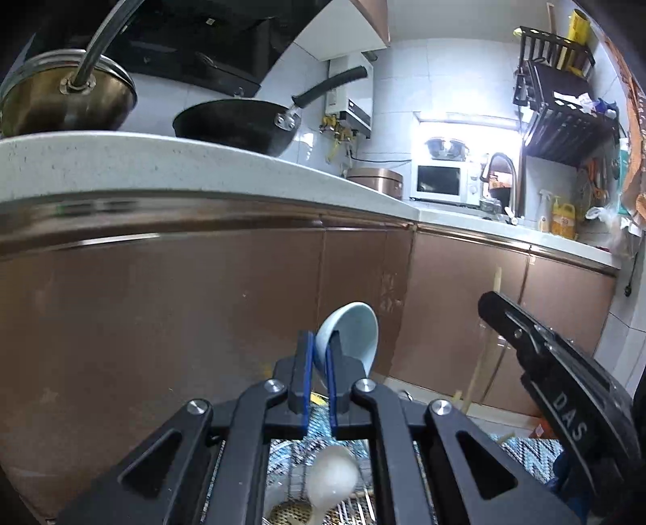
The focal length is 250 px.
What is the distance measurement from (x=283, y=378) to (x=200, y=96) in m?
0.92

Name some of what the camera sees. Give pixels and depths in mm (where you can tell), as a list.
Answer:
- white spoon (332,477): 118 mm
- pale blue spoon (355,335): 133 mm
- wire rack (351,509)

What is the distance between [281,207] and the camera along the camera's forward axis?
28.8cm

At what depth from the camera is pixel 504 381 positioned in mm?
703

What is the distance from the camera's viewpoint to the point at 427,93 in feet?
3.85

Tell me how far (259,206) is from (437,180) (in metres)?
1.30

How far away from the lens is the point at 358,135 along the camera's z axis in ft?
4.71

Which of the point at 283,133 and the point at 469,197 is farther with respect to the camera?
the point at 469,197

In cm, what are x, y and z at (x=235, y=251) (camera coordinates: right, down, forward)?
(-8.7, -2.1, 24.8)

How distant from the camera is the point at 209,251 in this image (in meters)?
0.22

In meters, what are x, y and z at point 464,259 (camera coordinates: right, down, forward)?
(0.511, -0.043, 0.771)

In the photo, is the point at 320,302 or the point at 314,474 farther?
the point at 320,302

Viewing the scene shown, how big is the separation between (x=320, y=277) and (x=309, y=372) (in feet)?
1.00

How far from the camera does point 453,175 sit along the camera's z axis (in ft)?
3.81

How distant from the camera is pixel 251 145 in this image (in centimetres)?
47.3

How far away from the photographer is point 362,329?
0.445ft

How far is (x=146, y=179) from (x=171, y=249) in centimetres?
6.5

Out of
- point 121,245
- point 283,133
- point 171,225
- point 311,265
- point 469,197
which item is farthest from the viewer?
point 469,197
